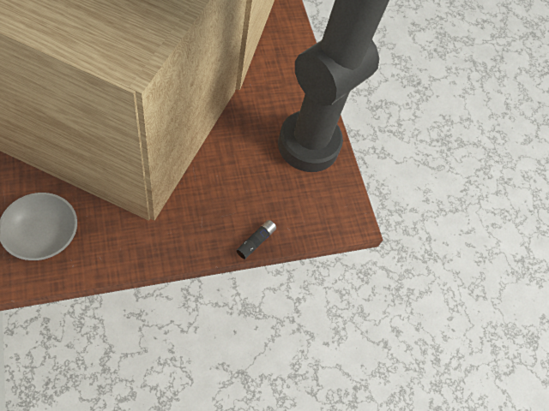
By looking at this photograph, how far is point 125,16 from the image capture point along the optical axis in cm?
60.4

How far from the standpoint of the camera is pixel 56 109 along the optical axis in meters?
0.655

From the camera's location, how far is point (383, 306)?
5.521 ft

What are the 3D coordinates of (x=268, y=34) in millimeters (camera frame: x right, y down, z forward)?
(-11, -297, 1004)

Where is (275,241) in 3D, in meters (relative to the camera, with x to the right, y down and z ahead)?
(0.002, 0.052, 0.826)

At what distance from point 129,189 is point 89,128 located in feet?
0.386

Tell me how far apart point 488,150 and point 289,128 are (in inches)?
52.50

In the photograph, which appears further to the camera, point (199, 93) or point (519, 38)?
point (519, 38)

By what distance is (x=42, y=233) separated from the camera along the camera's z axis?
78.0 centimetres

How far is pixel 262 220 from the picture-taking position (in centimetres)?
83.9

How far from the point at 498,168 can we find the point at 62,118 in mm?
1647

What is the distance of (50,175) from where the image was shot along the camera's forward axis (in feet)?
2.704

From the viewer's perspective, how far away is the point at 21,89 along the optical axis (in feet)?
2.132

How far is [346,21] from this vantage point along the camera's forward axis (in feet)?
2.096

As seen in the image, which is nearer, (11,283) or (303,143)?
(11,283)

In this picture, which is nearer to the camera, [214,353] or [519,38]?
[214,353]

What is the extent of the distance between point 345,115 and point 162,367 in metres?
1.022
